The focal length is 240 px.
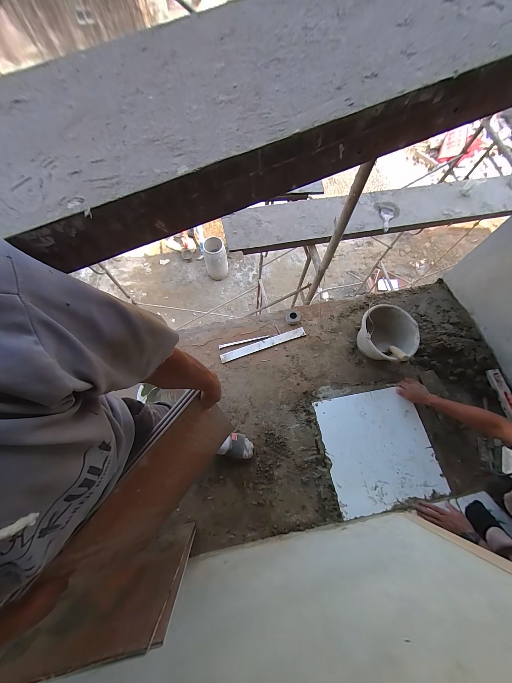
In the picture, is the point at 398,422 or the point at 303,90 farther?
the point at 398,422

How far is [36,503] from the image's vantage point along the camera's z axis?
196 mm

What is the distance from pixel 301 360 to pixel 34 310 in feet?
4.077

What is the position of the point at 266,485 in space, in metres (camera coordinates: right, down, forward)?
(0.050, 0.660, 1.094)

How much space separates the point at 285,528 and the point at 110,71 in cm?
138.6

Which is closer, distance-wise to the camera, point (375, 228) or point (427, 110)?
point (427, 110)

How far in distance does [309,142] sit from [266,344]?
3.842ft

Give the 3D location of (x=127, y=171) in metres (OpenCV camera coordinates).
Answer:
(-0.112, -0.149, 0.208)

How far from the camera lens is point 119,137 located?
232 mm

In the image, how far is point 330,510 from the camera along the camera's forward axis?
1.045m

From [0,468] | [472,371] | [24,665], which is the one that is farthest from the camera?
[472,371]

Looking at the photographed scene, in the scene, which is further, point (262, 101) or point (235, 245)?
point (235, 245)

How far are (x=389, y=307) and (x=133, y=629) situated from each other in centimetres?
149.2

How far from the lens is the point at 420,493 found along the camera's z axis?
1.062m

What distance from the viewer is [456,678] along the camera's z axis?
0.368 metres

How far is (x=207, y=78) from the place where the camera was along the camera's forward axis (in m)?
0.255

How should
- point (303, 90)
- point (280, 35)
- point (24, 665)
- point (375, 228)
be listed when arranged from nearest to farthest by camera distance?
point (303, 90)
point (280, 35)
point (24, 665)
point (375, 228)

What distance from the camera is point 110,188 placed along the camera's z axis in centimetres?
20.4

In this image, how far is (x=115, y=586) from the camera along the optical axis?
2.425 ft

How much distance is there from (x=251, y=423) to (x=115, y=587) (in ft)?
2.341

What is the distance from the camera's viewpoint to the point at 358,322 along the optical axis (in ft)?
4.662

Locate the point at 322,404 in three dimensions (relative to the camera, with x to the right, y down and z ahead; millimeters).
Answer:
(338, 318, 1208)

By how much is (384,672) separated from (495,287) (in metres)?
1.611
